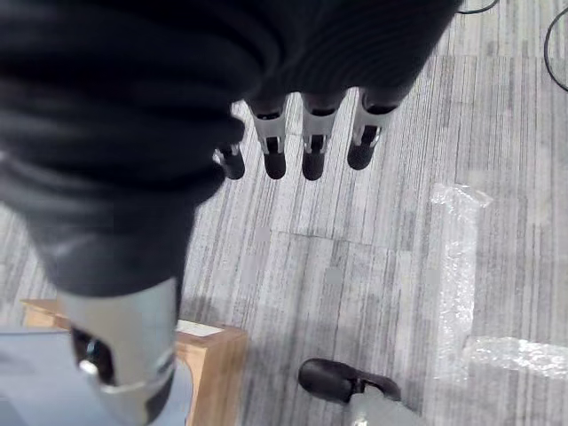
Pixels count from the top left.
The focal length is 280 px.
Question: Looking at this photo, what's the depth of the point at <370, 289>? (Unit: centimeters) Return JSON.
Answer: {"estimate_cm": 57.2}

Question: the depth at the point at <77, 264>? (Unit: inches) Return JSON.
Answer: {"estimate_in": 2.7}

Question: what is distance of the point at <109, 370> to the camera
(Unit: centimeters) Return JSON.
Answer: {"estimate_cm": 10.7}

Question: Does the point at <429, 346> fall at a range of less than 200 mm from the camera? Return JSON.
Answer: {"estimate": false}

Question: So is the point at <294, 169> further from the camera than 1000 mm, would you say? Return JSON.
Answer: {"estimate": false}

